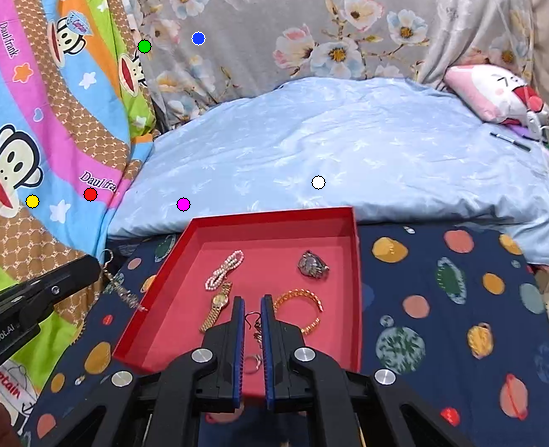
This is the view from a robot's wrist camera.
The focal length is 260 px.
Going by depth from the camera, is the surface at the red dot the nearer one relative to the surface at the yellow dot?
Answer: no
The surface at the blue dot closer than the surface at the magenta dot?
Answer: no
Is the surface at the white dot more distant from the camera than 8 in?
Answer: yes
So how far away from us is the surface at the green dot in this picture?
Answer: 32.4 in
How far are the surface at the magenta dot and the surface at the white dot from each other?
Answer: 9.6 in
